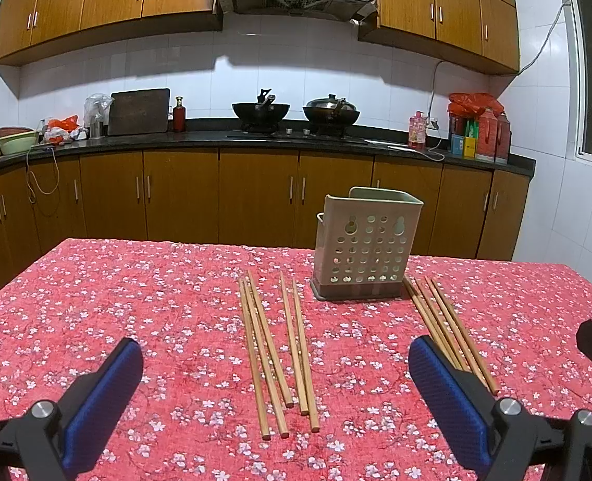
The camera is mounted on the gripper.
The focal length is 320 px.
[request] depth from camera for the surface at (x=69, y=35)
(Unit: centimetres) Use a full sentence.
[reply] The z-distance from the camera to the surface at (x=69, y=35) is 126.1cm.
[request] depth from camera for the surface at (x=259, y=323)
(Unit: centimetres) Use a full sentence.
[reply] The z-distance from the camera to the surface at (x=259, y=323) is 36.9cm.
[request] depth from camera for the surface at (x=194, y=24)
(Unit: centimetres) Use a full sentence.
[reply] The z-distance from the camera to the surface at (x=194, y=24) is 152.6cm.
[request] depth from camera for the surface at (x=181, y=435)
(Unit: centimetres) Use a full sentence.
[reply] The z-distance from the camera to the surface at (x=181, y=435) is 20.8cm.
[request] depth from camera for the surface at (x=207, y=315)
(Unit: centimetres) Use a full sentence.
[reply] The z-distance from the camera to the surface at (x=207, y=315) is 37.2cm.
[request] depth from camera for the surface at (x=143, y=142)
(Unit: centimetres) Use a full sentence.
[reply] The z-distance from the camera to the surface at (x=143, y=142) is 139.1cm.
